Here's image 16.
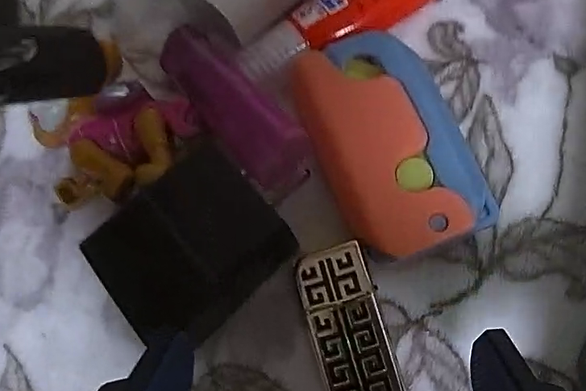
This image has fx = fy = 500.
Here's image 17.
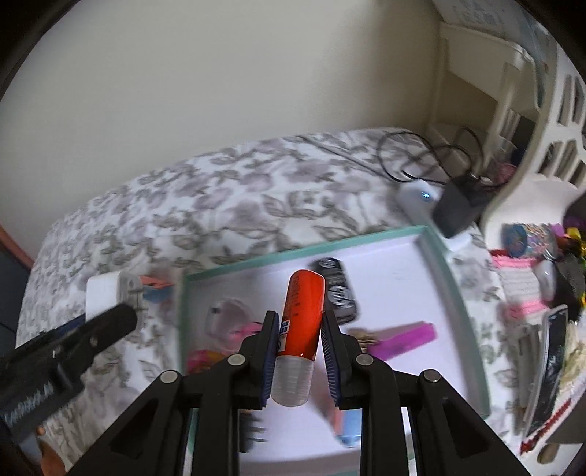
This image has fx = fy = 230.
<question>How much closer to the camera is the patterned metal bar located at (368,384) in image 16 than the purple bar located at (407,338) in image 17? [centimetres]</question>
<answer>5.9 cm</answer>
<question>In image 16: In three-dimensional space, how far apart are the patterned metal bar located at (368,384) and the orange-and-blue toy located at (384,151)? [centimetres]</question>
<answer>6.4 cm</answer>
